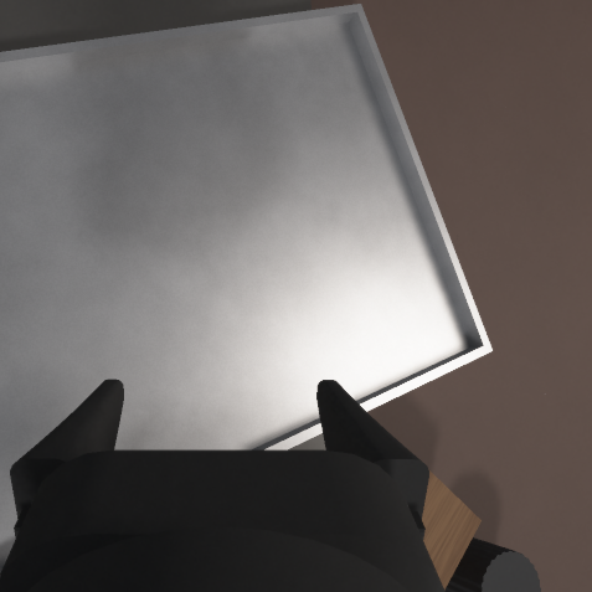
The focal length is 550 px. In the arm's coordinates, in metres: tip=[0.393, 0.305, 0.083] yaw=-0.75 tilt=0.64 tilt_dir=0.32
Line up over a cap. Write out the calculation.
Cap: pixel (493, 572)
Where the gripper would land if lowered straight down: (165, 391)
Gap right in the picture ~ 0.150 m
Gap up in the picture ~ -0.083 m
Picture right, in the arm's axes = (cos(yaw), sin(yaw)) = (cos(-0.75), sin(-0.75)) = (0.732, -0.682)
Picture up, in the arm's axes = (-sin(yaw), cos(yaw)) = (0.682, 0.732)
Move = gap right * picture right + gap up * picture up = 0.150 * (0.732, -0.682) + (-0.083) * (0.682, 0.732) = (0.053, -0.163) m
New position = tip + move = (0.393, 0.305) + (0.053, -0.163) = (0.446, 0.142) m
Length of the move = sqrt(0.053**2 + (-0.163)**2) = 0.171 m
Lined up already (within 0.02 m)? 0.171 >= 0.02, so no
